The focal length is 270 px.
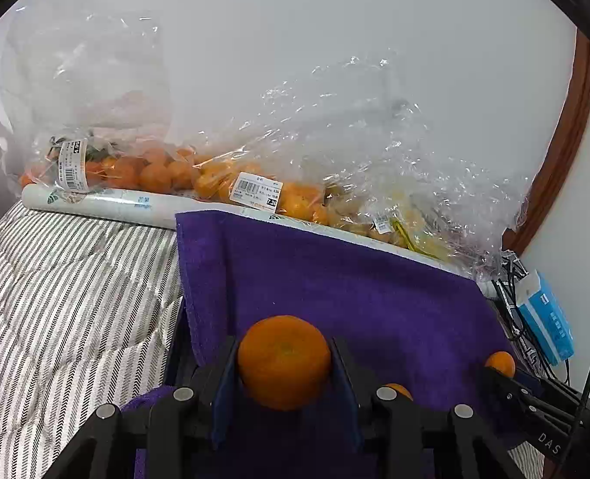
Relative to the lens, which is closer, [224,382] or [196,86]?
[224,382]

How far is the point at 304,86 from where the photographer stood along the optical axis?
10.96 inches

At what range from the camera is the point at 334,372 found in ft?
0.312

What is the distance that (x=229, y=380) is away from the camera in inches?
3.38

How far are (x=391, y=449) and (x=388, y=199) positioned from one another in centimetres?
30.7

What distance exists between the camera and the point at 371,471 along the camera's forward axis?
11.1cm

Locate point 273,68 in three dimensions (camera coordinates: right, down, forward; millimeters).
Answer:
(-25, -222, 290)

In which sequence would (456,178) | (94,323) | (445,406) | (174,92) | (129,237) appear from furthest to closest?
(456,178)
(174,92)
(129,237)
(445,406)
(94,323)

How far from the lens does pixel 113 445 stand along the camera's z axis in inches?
1.69

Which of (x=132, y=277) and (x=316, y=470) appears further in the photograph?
(x=132, y=277)

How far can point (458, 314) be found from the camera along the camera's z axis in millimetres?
271

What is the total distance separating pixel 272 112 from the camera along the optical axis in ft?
0.962

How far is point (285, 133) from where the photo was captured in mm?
305

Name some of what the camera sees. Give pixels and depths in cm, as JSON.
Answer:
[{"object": "mandarin", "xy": [283, 360], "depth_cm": 9.2}]

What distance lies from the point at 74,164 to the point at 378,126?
1.192 feet

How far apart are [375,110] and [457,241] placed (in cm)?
20.5

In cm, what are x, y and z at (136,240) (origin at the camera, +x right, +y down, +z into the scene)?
(-14.9, -0.4, 22.0)

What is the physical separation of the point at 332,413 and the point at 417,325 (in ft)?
0.463
